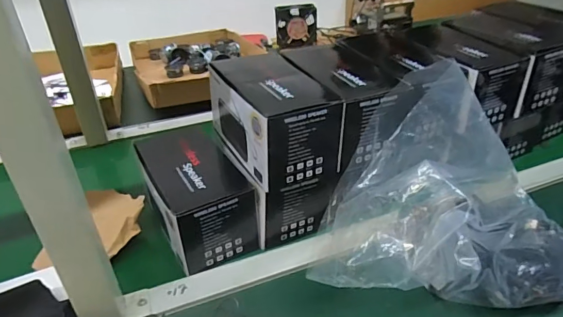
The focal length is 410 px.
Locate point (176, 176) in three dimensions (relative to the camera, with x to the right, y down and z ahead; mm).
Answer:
(-134, 23, 521)

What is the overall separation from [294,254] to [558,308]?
0.306 m

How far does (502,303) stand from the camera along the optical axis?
44.3 centimetres

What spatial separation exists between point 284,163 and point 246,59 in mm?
206

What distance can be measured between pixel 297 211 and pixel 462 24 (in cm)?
63.6

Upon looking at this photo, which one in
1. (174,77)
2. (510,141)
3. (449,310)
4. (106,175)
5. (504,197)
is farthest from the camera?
(174,77)

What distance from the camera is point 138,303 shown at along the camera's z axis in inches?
18.75

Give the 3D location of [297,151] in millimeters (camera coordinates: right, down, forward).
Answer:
(19, -9, 483)

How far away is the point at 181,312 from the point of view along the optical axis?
44.7 cm

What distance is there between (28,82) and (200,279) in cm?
30.3

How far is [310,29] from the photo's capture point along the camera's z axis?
1.282m

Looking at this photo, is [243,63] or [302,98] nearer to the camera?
[302,98]

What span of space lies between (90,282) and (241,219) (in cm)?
20.9

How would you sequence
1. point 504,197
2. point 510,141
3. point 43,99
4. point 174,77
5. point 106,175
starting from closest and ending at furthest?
point 43,99 < point 504,197 < point 510,141 < point 106,175 < point 174,77

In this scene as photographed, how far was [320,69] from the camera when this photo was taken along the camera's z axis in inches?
23.24

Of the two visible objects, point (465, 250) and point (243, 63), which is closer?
point (465, 250)

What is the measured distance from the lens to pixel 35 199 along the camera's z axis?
0.343 m

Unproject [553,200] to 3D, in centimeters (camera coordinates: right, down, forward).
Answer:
(45.6, 7.0, 68.1)

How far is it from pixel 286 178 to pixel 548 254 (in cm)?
32.4

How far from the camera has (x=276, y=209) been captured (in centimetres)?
52.6

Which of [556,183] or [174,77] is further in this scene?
[174,77]

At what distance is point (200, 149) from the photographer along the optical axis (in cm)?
58.6

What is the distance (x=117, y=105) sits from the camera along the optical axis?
86.8cm
